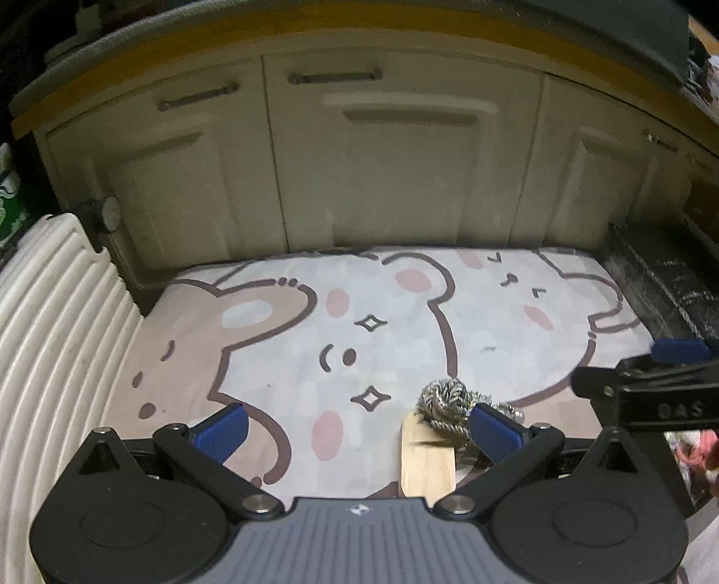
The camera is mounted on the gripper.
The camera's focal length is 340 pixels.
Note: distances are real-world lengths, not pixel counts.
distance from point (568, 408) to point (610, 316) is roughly 0.206 m
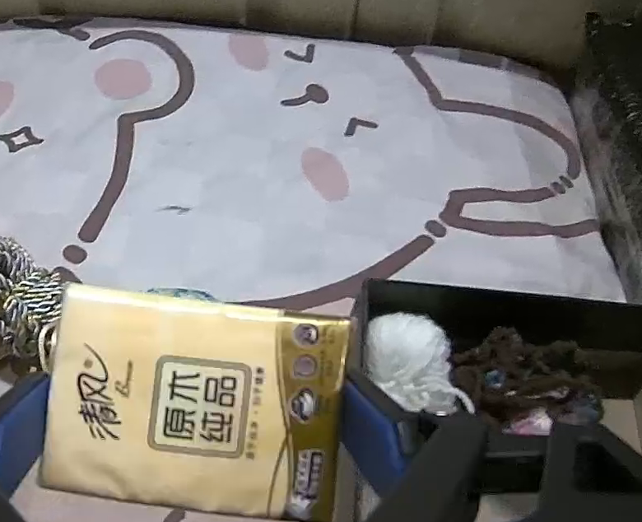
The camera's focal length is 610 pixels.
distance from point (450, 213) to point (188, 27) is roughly 0.265 m
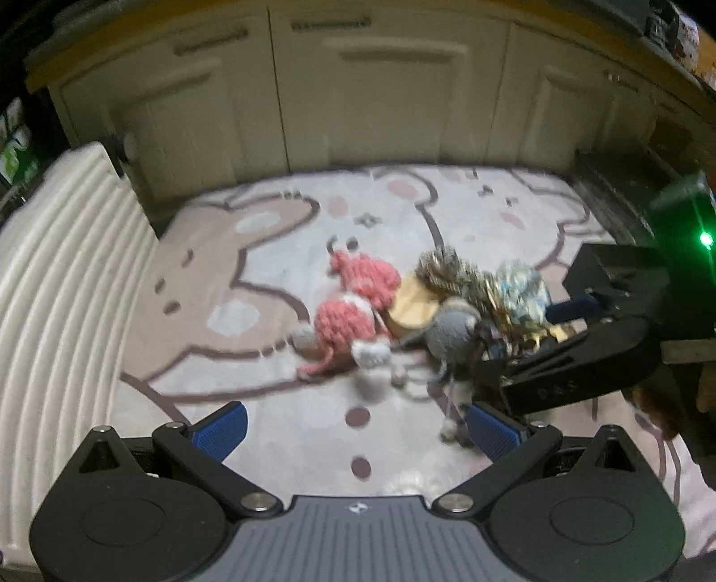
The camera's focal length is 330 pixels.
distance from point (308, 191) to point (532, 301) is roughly 0.352 m
